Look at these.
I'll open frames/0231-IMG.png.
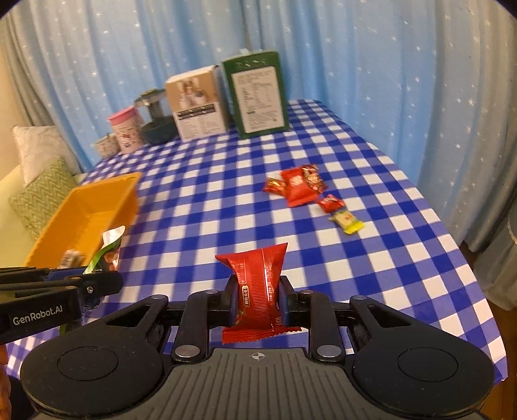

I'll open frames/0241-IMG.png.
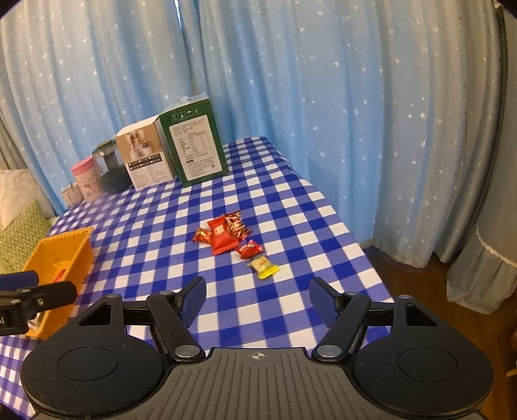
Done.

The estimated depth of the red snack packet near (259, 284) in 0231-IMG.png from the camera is 13.3 cm.
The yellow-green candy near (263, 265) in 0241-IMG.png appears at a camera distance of 34.8 cm.
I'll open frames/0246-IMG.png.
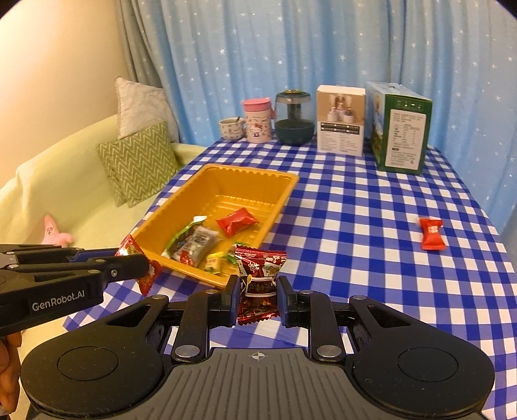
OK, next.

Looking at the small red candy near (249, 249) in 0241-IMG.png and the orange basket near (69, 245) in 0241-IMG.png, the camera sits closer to the small red candy.
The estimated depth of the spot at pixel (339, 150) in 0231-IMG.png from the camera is 46.1 cm.
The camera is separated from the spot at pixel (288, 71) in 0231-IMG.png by 69.9 cm.
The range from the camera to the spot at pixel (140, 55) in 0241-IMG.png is 70.2 cm.
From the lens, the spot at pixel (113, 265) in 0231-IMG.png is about 17.9 cm away.
